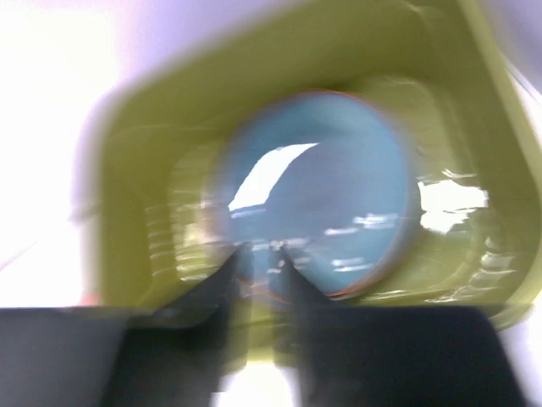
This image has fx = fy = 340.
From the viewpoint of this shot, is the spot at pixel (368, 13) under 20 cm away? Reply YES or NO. NO
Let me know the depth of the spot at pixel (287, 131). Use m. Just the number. 0.375
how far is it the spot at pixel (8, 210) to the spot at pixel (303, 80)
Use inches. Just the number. 20.9
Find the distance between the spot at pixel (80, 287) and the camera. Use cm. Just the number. 58.2
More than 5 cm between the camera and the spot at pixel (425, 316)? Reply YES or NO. NO
